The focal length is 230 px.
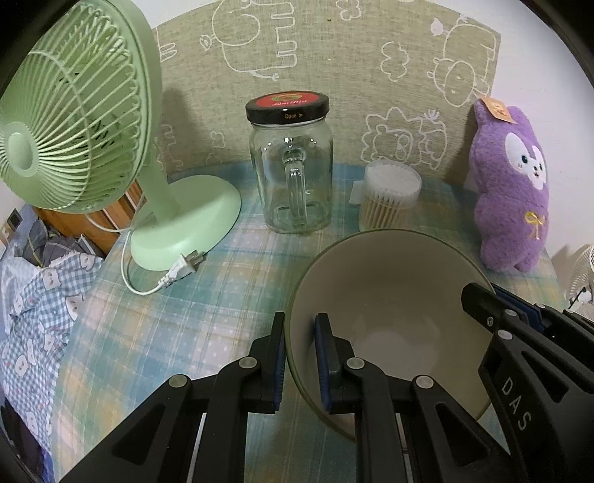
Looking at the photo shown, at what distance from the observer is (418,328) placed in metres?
0.131

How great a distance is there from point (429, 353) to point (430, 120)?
0.927 ft

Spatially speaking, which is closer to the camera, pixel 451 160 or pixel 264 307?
pixel 264 307

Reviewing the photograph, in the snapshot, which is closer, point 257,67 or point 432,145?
point 257,67

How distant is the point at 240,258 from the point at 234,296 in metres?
0.046

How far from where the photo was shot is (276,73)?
0.215m

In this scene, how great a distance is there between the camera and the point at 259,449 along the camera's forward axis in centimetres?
12.7

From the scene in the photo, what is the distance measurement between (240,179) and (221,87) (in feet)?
0.478

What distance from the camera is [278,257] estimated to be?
235 millimetres

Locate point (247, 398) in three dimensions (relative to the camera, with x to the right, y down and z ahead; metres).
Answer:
(-0.016, 0.044, 0.060)

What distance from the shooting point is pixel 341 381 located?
0.224 feet

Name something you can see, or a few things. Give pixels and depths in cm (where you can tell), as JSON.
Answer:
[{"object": "lid", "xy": [288, 107], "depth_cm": 14.2}, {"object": "glass jar", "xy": [293, 186]}]

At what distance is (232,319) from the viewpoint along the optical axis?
0.197 meters

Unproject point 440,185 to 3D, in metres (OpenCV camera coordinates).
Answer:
(0.213, -0.111, 0.285)

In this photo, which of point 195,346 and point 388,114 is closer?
point 195,346

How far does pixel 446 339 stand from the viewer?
4.48 inches

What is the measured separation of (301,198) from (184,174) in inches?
10.81

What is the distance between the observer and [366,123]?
10.04 inches
